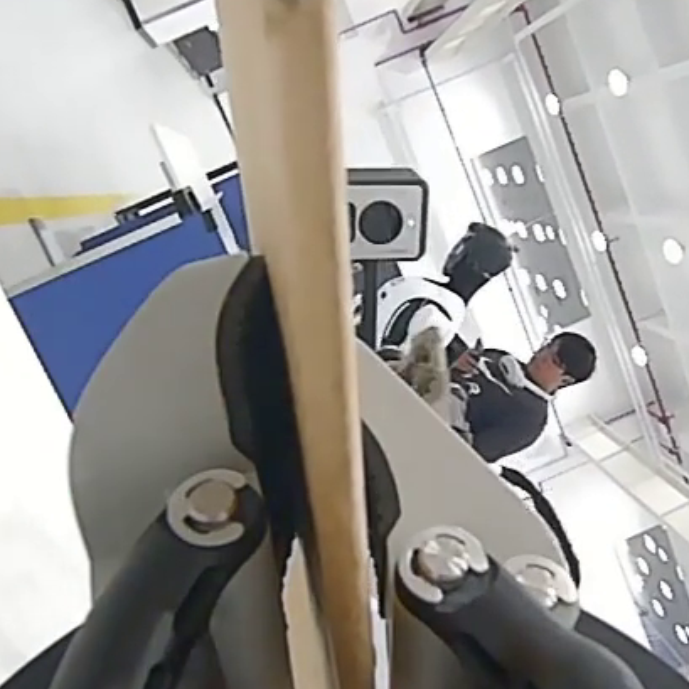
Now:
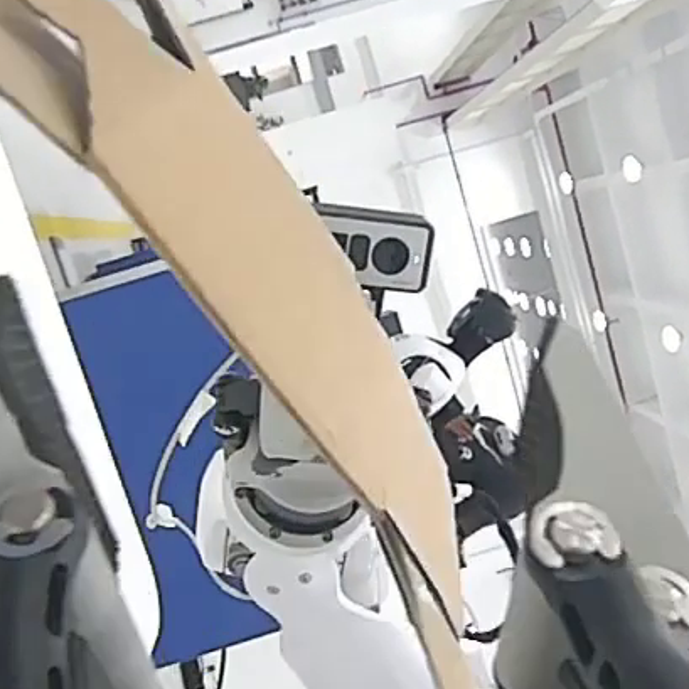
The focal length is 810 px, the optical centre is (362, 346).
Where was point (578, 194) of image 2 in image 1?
[566, 114]
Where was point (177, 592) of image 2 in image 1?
hidden
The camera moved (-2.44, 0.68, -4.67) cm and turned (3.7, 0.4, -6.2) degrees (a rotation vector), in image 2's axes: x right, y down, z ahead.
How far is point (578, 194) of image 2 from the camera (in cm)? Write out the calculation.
In image 1: (566, 114)
Lens distortion: small
Corrected for the turn = (566, 114) rotated by (-3.7, -0.4, 6.2) degrees = (578, 192)
Disparity in y = 192 − 194 = -2 px, too small to triangulate
Estimated depth ≈ 712.3 cm
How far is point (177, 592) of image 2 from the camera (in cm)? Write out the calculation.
In image 1: hidden, so can't triangulate
Estimated depth ≈ 128.3 cm
